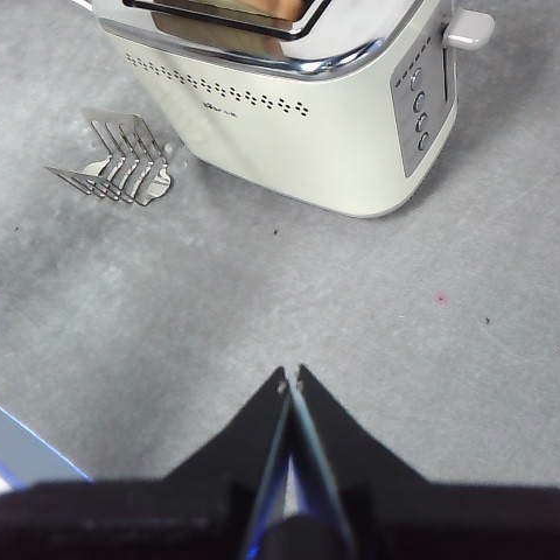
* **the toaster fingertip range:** 24 centimeters
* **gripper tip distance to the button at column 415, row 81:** 28 centimeters
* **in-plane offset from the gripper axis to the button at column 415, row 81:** right 8 centimeters, up 7 centimeters
